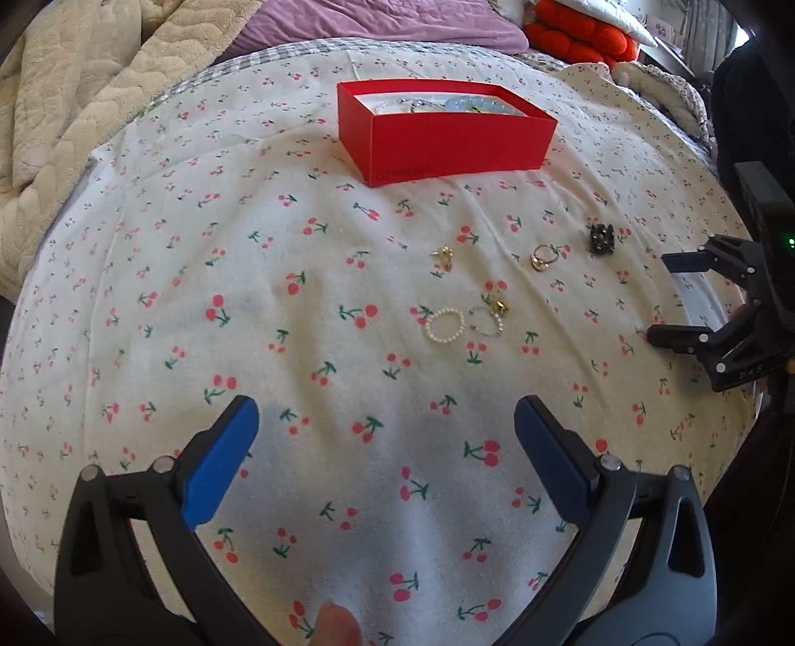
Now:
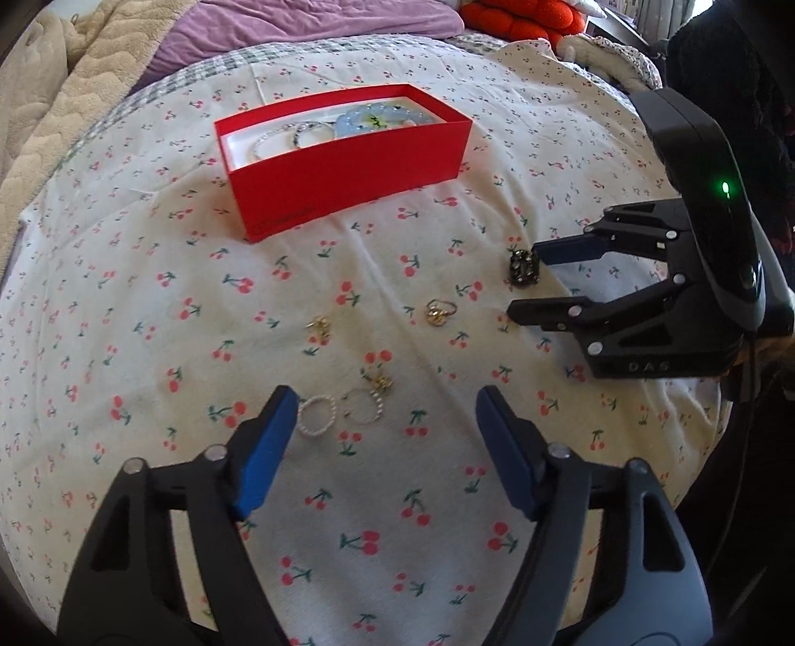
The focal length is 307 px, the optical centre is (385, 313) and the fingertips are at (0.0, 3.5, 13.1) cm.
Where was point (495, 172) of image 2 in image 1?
[572, 168]
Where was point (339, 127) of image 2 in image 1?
[449, 109]
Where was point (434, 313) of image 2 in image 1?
[537, 260]
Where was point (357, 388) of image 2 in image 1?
[480, 307]
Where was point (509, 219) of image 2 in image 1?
[588, 203]
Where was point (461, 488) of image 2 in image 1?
[570, 401]
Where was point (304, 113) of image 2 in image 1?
[414, 93]
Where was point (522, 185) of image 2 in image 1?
[598, 179]
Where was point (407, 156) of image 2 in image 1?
[504, 141]
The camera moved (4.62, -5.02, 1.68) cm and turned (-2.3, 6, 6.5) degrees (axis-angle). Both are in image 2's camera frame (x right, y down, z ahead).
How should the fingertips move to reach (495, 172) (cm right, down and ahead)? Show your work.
In image 1: (572, 168)
Lens distortion: too large to triangulate
Depth by eye ≈ 22.3 cm
Right of the camera ≈ 9.2 cm
Down from the camera ≈ -11.7 cm
From the fingertips = (right, down, depth) − fingertips = (9.2, -11.7, 22.3) − (0.0, 3.5, 13.1) = (9.2, -15.2, 9.2) cm
Would the fingertips close on that exact spot? no
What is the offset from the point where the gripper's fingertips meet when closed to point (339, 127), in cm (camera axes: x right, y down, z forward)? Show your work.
In image 1: (449, 109)
Lens distortion: too large to triangulate
Depth by eye ≈ 19.6 cm
Right of the camera ≈ -3.4 cm
Down from the camera ≈ -13.8 cm
From the fingertips = (right, down, depth) − fingertips = (-3.4, -13.8, 19.6) − (0.0, 3.5, 13.1) = (-3.4, -17.3, 6.5) cm
Would the fingertips close on that exact spot? no
